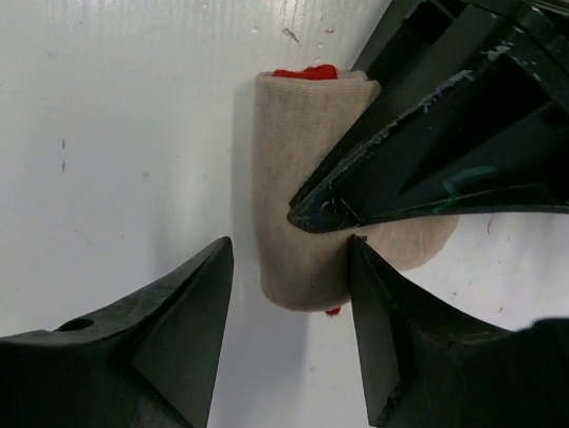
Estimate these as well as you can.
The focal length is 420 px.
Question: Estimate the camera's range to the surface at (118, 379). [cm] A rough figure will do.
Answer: ~6 cm

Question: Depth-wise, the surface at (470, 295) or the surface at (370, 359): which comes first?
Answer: the surface at (370, 359)

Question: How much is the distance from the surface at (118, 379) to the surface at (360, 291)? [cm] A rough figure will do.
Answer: ~7 cm

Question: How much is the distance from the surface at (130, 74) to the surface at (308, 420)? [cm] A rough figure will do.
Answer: ~17 cm

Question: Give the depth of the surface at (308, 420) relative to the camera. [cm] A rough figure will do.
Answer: ~21 cm

